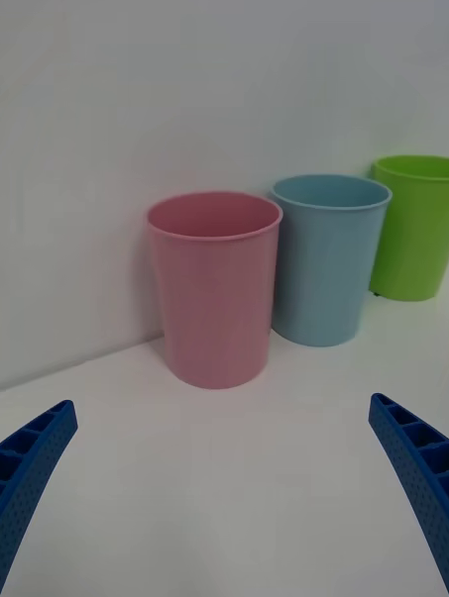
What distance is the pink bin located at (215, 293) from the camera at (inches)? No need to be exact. 18 in
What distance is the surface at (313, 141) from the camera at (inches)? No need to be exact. 24 in
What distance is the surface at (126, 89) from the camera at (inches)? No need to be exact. 18 in
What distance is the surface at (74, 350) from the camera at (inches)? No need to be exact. 22 in
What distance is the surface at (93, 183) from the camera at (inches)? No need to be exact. 19 in
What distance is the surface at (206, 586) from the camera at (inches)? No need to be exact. 13 in
